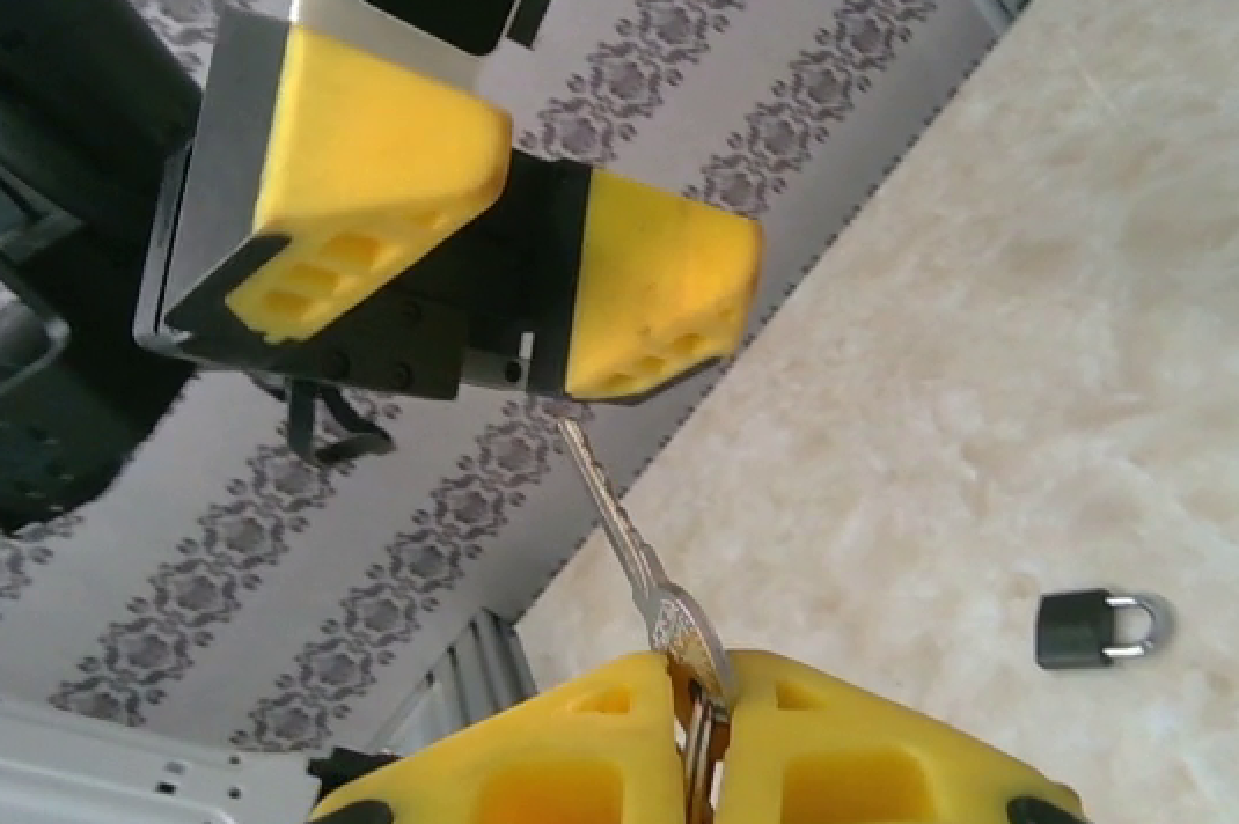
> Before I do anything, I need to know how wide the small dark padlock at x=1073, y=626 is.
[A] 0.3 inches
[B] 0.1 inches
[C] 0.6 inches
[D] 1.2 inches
[D]
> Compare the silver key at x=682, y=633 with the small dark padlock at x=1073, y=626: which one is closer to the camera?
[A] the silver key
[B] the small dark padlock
[A]
